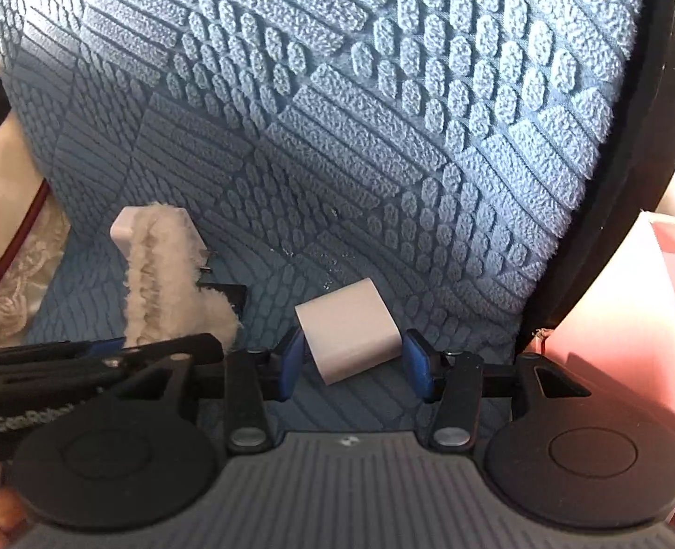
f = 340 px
**Question:** Camera-to-surface at (400,197) range, in inches? Just the number.
**Answer:** 5.7

**Question:** From where the camera stands, is the surface at (486,291) or the surface at (421,112) closer?
**Answer:** surface at (421,112)

**Question:** Compute the depth of the surface at (361,200) in camera coordinates. Give it in inches. Just the number.
**Answer:** 5.9

**Question:** If I drew a straight line from the surface at (486,291) to the surface at (457,53), how long would it be, in inches? Just the number.
**Answer:** 4.3

**Question:** Find how much deeper the surface at (106,191) is than the surface at (368,325) in this image. Give it in inches. Just the number.
**Answer:** 2.2

**Question:** distance from the surface at (106,191) to the surface at (421,112), in inches? Just the number.
**Answer:** 8.4

**Question:** What's the as-the-crow-flies distance from the surface at (368,325) to the surface at (361,200), in inches? Just the number.
**Answer:** 2.2

